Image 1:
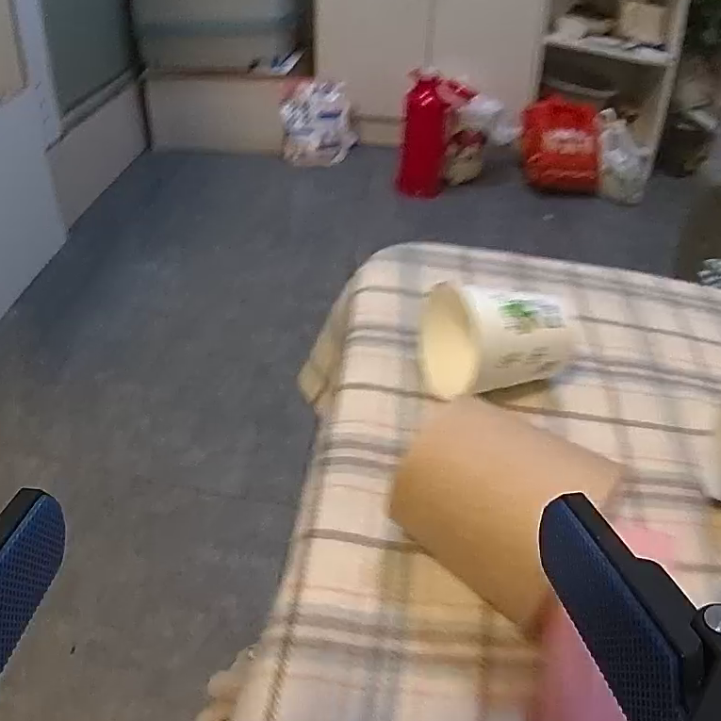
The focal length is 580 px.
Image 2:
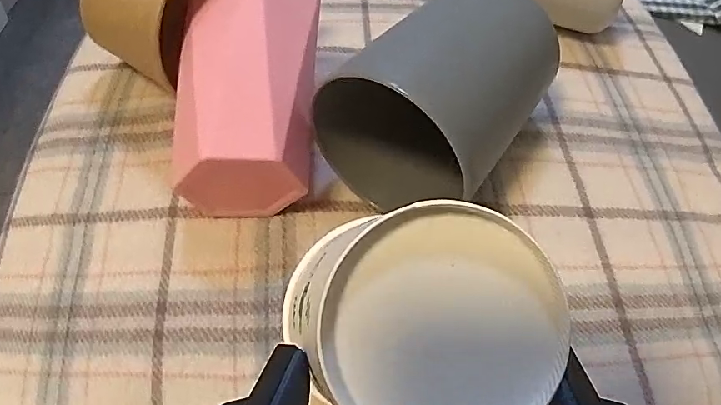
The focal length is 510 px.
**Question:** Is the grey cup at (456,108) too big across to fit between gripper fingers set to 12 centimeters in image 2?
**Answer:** Nope

